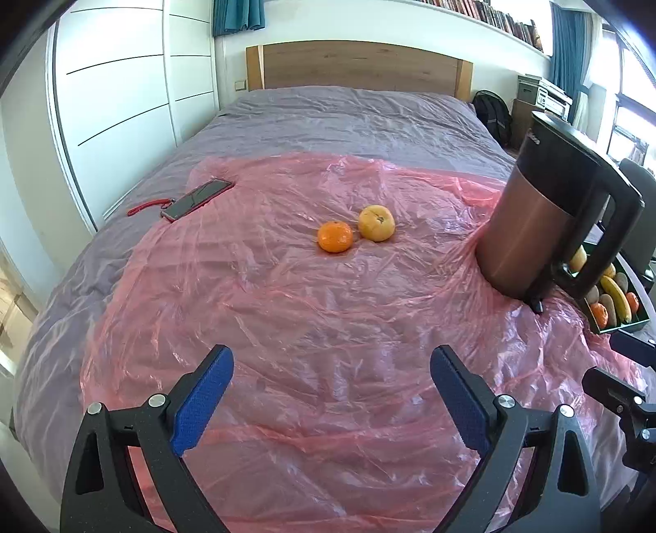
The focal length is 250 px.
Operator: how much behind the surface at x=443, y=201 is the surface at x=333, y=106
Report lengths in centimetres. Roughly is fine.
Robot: The distance from the camera to the surface at x=333, y=106 minus the distance to the surface at x=443, y=201 comes out to 65 centimetres.
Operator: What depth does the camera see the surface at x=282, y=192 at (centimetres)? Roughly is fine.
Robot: Relative to the camera, the surface at x=282, y=192 sits at a depth of 39 centimetres.
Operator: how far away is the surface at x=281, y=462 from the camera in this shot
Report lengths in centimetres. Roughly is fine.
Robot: Along the camera's viewing axis, the surface at x=281, y=462 is 15 centimetres out.
